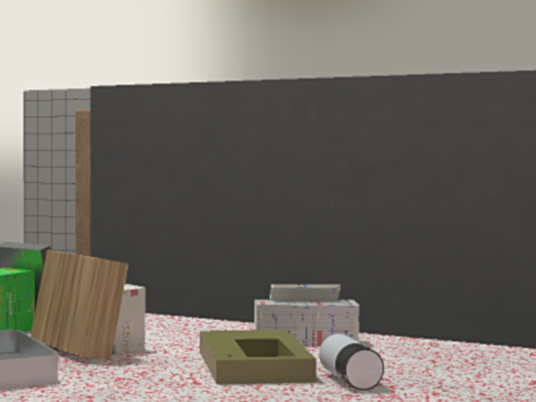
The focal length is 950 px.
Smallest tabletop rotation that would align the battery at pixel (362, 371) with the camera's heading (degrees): 16 degrees
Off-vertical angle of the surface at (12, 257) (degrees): 14 degrees
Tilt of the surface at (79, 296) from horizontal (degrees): 78 degrees
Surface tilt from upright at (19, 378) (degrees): 0 degrees
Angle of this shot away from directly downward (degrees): 87 degrees
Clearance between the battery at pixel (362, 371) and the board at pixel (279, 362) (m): 0.009 m
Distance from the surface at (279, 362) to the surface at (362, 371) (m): 0.067 m
